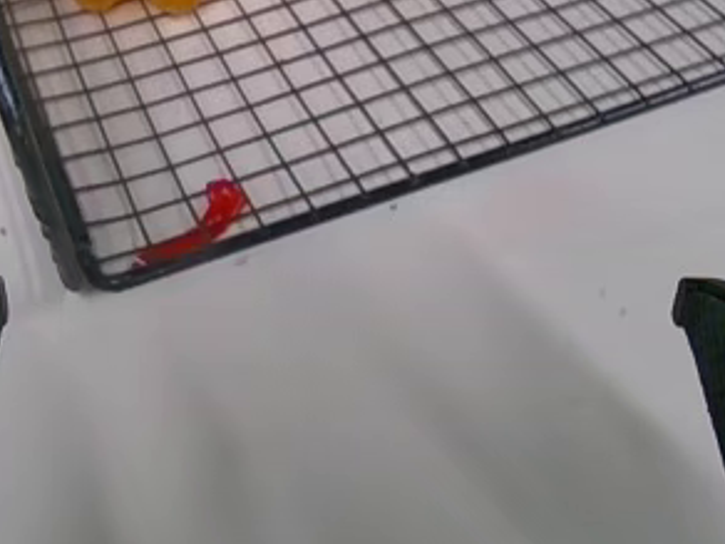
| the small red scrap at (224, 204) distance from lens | 23.0 cm |
